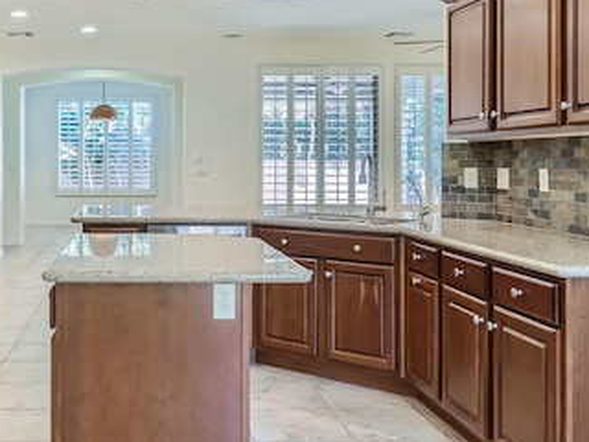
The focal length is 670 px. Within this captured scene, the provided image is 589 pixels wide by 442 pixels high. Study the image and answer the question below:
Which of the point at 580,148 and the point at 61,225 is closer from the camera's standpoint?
the point at 580,148

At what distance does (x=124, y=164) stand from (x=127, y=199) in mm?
603

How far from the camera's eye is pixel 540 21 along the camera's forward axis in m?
2.88

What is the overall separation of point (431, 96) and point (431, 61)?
435mm

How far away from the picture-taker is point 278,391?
12.3ft

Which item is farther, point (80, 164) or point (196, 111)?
point (80, 164)

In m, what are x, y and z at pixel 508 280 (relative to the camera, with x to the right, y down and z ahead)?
(0.78, 0.22, 2.70)

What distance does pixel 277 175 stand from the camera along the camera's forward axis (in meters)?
8.18

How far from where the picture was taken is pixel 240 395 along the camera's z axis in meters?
2.16

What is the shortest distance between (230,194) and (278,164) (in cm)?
68

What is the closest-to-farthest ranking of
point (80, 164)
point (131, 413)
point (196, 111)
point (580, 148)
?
1. point (131, 413)
2. point (580, 148)
3. point (196, 111)
4. point (80, 164)

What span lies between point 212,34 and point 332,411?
5.06 meters

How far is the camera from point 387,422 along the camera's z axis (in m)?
3.42

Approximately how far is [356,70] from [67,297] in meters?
6.79

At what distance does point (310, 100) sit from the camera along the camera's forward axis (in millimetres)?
8205

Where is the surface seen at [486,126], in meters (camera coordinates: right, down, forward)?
(0.89, -0.46, 3.33)

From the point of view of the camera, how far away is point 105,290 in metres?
2.07

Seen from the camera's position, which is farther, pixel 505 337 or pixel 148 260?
pixel 505 337

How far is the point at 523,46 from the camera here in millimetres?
3008

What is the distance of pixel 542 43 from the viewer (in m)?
2.89

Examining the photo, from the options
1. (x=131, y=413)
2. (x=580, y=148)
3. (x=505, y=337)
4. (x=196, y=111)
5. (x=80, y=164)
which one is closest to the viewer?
(x=131, y=413)

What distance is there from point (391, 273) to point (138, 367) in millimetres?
1832

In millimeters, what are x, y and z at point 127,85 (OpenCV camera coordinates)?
(-2843, -2312, 11086)
